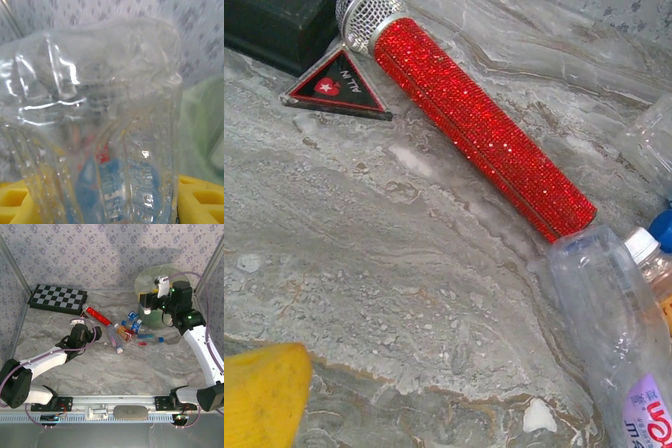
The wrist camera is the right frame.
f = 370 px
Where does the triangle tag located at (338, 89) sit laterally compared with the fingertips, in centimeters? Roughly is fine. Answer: left 10
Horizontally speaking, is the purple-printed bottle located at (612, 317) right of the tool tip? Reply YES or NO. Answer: YES
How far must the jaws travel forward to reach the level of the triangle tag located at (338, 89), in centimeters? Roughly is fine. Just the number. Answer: 19
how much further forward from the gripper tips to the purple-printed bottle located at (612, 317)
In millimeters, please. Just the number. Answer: 92
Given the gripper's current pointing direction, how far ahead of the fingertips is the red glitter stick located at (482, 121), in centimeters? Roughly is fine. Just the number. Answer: 18
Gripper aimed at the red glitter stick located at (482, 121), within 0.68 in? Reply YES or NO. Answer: NO
